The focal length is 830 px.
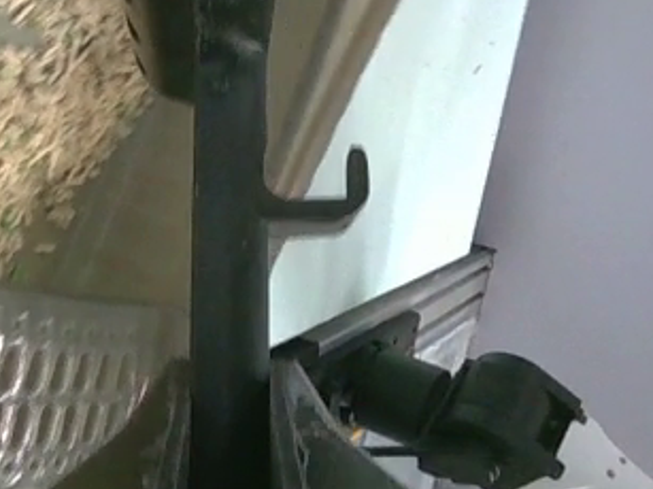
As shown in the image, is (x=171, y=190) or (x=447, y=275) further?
(x=447, y=275)

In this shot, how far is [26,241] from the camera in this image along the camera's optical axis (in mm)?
300

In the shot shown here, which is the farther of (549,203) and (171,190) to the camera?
(549,203)

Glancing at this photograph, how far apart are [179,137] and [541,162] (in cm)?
59.7

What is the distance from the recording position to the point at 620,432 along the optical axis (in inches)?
34.16

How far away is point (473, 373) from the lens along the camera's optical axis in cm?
57.9

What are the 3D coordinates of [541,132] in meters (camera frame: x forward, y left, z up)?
(0.857, -0.212, 0.111)

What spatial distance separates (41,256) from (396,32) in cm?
30.9

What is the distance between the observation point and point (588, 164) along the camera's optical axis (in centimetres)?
84.2

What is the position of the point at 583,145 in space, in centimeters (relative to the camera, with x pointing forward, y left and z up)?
(84.2, -24.9, 9.6)

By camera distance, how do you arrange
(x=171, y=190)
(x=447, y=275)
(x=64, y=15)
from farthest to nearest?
(x=447, y=275) → (x=171, y=190) → (x=64, y=15)

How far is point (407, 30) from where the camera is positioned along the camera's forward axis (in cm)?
55.5

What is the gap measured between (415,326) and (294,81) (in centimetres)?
42.8

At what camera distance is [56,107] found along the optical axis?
290 mm

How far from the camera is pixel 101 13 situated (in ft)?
0.98

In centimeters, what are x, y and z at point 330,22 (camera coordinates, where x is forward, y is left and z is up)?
(31.7, -0.1, 8.4)

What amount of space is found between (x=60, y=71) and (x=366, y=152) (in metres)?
0.29

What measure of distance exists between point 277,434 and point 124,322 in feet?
0.51

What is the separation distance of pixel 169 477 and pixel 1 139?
0.20 metres

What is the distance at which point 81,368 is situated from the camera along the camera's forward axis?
24.1 centimetres

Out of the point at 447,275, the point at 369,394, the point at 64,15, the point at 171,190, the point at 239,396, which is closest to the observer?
the point at 239,396

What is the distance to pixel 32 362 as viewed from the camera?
0.727ft
